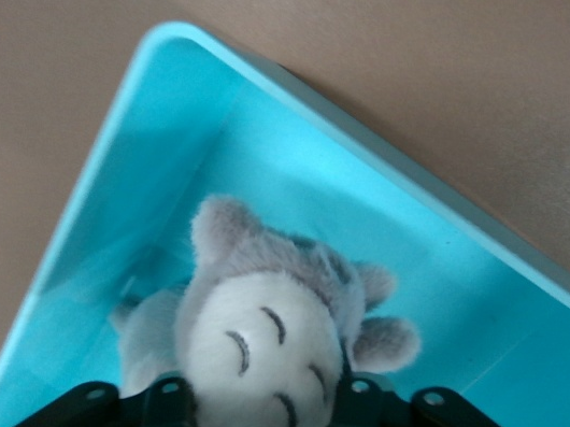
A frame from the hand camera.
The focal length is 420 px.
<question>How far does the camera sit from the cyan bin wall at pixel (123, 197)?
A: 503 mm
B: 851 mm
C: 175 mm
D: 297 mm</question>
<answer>C</answer>
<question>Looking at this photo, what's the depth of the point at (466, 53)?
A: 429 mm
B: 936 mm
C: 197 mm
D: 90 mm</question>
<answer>C</answer>
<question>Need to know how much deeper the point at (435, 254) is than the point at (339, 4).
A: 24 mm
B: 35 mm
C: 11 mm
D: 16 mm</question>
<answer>B</answer>
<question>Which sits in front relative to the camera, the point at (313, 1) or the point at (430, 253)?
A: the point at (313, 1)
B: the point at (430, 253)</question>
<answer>A</answer>
